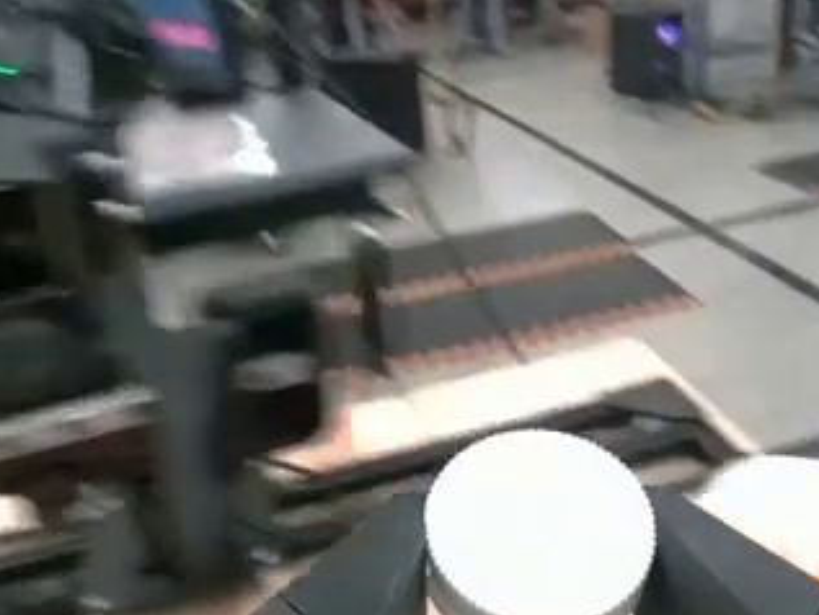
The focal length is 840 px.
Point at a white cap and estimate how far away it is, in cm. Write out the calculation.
Position in the image: (541, 507)
Opposite edges: (429, 550), (653, 533)
Apparent size = sqrt((653 - 429)^2 + (550 - 533)^2) = 225 px
Actual size: about 2.5 cm
Distance = focal length * actual size / apparent size = 840 * 2.5 / 225 = 9.3 cm
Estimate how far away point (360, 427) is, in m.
0.69
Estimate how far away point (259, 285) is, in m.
0.27
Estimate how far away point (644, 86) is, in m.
4.68
